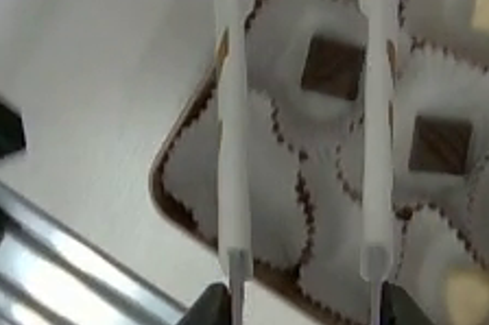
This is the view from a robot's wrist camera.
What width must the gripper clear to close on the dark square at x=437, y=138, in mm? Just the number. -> 25
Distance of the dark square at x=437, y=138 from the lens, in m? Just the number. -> 0.394
